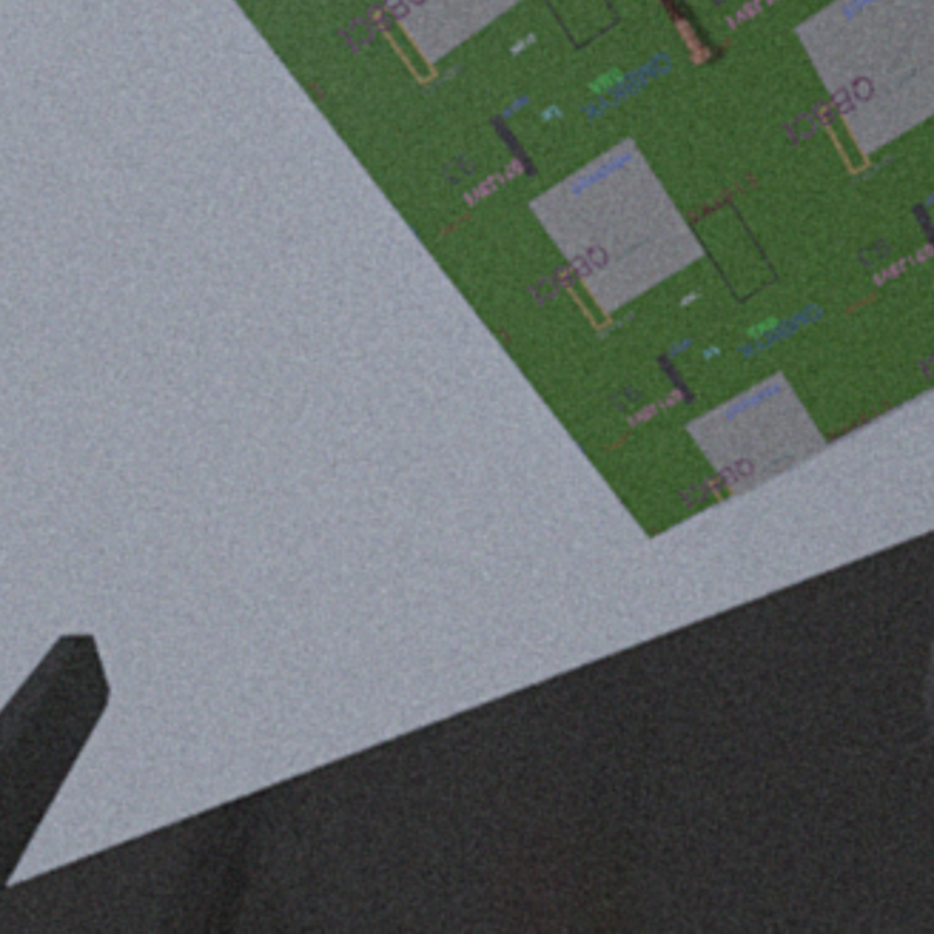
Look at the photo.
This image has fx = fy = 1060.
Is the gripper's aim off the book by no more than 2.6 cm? no
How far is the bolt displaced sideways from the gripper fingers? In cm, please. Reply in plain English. About 2.5 cm right.
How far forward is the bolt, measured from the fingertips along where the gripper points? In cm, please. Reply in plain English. 15.7 cm along the approach axis.
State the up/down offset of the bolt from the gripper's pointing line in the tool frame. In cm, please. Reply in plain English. 3.9 cm up.
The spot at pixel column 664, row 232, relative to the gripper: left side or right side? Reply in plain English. Looks like right.
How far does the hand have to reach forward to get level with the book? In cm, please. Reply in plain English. Roughly 16.0 cm ahead of the tips.
